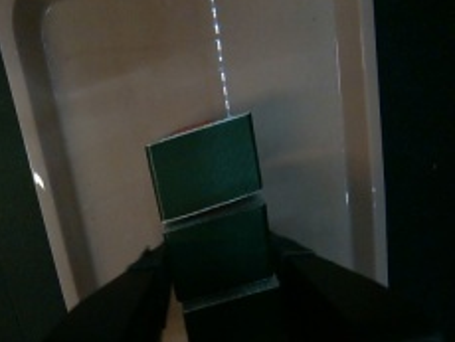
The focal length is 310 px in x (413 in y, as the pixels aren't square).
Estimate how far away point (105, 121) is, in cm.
14.4
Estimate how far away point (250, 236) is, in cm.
11.2
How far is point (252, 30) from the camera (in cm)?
14.3
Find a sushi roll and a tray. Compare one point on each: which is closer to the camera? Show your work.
Sushi roll: at (206, 171), depth ≈ 10.9 cm
Tray: at (95, 82), depth ≈ 14.1 cm
Depths: 10.9 < 14.1
Closer to the camera: sushi roll
